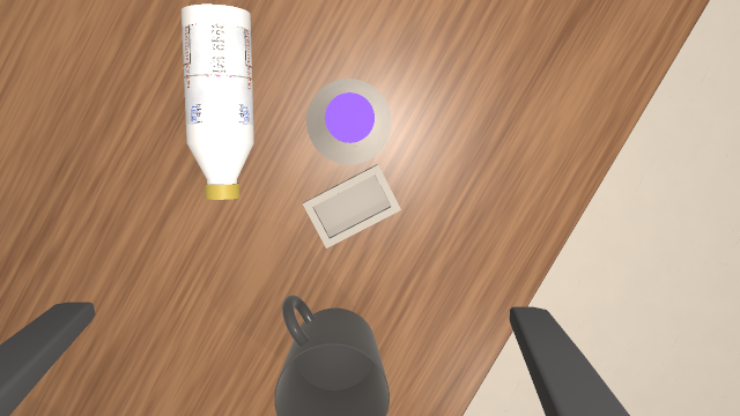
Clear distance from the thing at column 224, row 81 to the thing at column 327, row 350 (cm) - 10 cm
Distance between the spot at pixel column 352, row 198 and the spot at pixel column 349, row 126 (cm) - 19 cm
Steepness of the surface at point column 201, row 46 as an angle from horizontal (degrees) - 14 degrees
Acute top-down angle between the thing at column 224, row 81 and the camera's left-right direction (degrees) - 90 degrees
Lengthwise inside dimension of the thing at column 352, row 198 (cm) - 7 cm
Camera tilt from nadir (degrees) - 7 degrees
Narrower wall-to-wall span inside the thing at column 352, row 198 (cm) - 3 cm
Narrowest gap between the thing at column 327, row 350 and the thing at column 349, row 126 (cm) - 12 cm
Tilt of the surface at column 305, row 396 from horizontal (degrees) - 87 degrees
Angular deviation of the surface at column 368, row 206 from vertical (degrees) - 90 degrees
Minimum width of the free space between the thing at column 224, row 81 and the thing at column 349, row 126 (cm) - 5 cm
